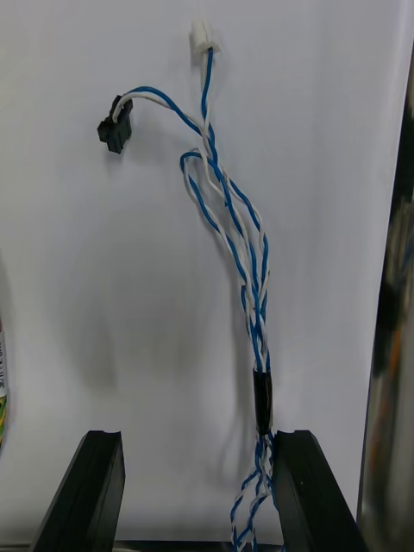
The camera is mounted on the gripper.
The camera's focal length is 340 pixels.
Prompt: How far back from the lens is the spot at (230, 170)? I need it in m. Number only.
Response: 0.099

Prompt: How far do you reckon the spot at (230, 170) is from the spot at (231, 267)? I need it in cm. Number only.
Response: 2.9

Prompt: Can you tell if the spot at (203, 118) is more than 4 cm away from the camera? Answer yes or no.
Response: yes

